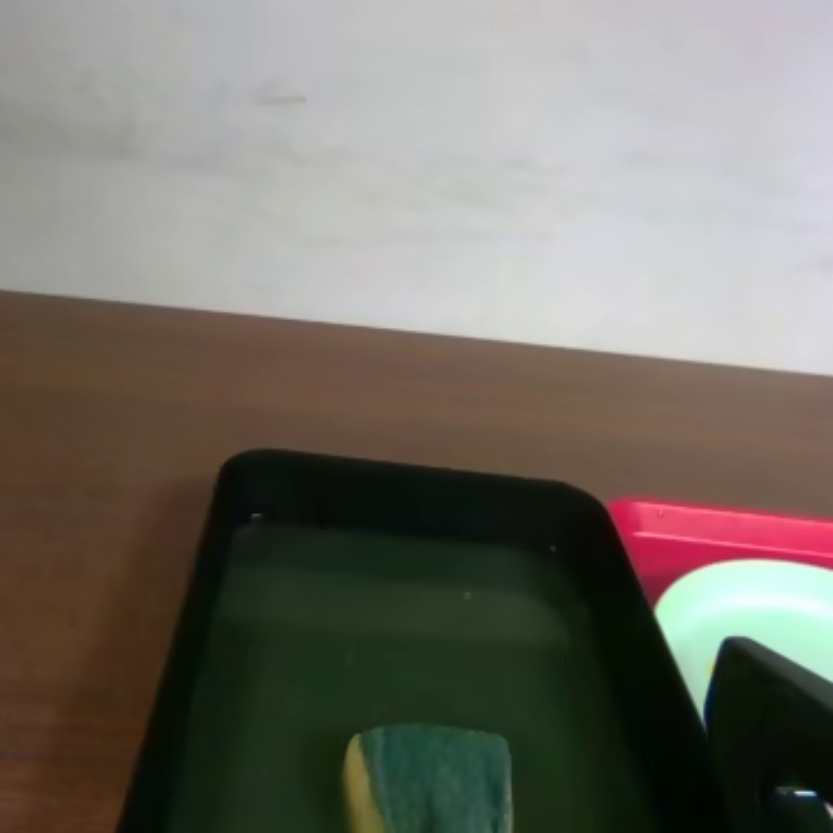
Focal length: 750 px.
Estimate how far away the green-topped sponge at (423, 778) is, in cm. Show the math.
True size ≈ 5.4 cm
Edge pixels: (345, 778), (510, 778)
Size in the image = 510 - 345 = 165 px
Distance = focal length × true size / size in the image = 750 × 5.4 / 165 = 24.5 cm
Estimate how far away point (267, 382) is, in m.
0.523
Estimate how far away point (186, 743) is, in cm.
27.0
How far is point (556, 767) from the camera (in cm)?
28.1
